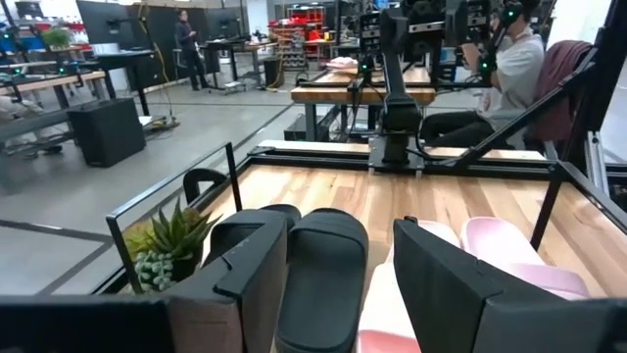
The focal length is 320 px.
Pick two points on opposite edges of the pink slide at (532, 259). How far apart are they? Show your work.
True span ≈ 14.1 cm
Edges: (463, 225), (585, 286)
Span in the image = √((585 - 463)² + (286 - 225)²) = 136 px
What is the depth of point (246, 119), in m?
4.614
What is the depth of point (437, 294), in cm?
7.4
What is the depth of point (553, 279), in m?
0.280
